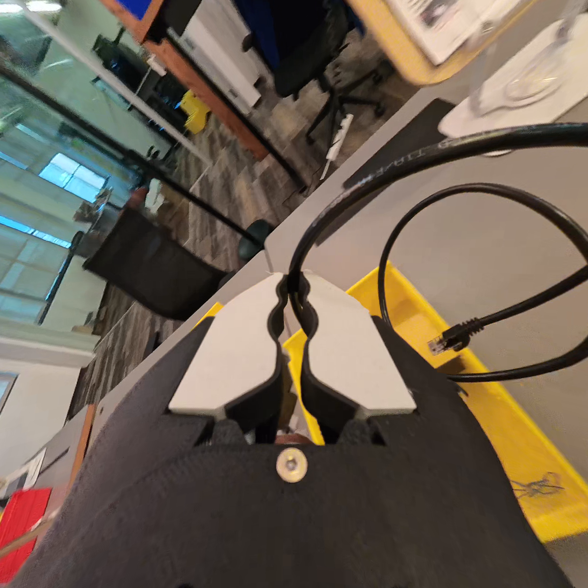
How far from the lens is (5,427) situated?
3.197m

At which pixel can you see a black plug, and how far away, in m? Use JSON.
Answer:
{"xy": [451, 339], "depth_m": 0.206}

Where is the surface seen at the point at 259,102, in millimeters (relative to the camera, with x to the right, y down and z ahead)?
(-480, -2644, 3405)

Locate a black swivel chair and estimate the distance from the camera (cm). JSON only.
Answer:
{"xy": [305, 63], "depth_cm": 146.6}

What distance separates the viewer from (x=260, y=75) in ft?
11.757

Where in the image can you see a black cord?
(397, 171)

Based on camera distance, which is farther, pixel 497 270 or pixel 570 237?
pixel 497 270

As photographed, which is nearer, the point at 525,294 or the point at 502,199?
the point at 525,294

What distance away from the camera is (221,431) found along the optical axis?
0.058 m

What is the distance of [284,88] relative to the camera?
1.536 meters

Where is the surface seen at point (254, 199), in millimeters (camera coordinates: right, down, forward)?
(-385, -928, 2430)

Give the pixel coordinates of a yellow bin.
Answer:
(496, 445)

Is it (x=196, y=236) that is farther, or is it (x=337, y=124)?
(x=196, y=236)

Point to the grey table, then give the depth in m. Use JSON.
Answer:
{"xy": [461, 254], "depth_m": 0.382}

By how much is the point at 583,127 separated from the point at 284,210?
207.1cm

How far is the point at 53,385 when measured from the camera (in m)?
3.784

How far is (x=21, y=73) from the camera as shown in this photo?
3320mm

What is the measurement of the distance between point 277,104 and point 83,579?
3710 millimetres

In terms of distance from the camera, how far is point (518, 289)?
0.321 metres

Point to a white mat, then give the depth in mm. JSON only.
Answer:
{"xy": [525, 92], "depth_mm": 396}

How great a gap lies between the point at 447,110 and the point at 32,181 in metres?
7.285

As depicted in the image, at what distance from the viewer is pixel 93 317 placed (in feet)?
15.119

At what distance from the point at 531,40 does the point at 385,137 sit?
0.854ft
